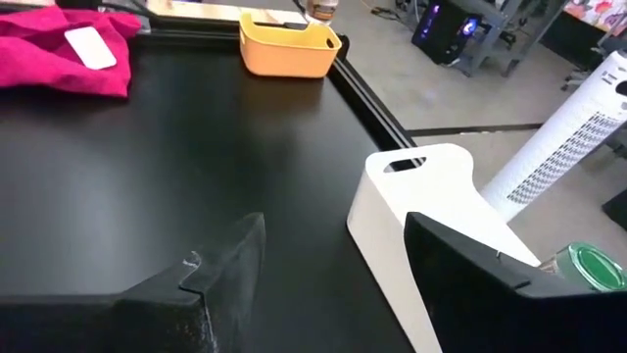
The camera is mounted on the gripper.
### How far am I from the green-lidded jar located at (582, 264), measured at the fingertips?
approximately 21.8 cm

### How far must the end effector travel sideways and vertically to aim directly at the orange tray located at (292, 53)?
left: 4.0 cm; up: 5.7 cm

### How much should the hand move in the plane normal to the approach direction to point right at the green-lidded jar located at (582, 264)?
right: 18.0 cm; down: 8.2 cm

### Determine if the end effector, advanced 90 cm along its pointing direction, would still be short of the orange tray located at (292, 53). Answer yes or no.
no

